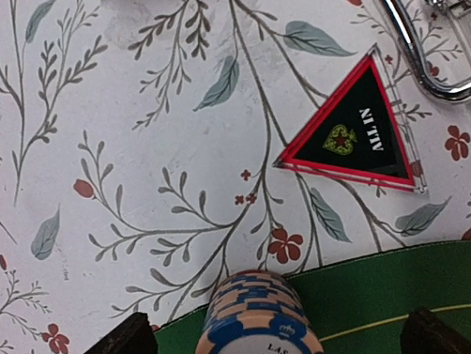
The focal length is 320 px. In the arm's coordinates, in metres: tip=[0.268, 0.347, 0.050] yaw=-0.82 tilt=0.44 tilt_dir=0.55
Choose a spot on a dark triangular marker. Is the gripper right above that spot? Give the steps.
Dark triangular marker: pixel (351, 141)
Spot straight below the gripper: (278, 330)
Offset right in the picture ≈ 0.035 m
Offset up in the picture ≈ 0.062 m
Picture right, in the arm's axes = (cos(yaw), sin(yaw)) = (cos(-0.82), sin(-0.82)) = (0.682, -0.731)
Picture up, in the arm's axes = (-sin(yaw), cos(yaw)) = (0.731, 0.682)
Move = offset right × picture right + offset up × picture up = 0.035 × (0.682, -0.731) + 0.062 × (0.731, 0.682) = (0.069, 0.017) m
Target = tip + move = (0.268, 0.347) + (0.069, 0.017) = (0.337, 0.364) m
Length of the move = √(0.069² + 0.017²) = 0.071 m
Lined up (within 0.02 m)? 0.071 ≥ 0.02, so no
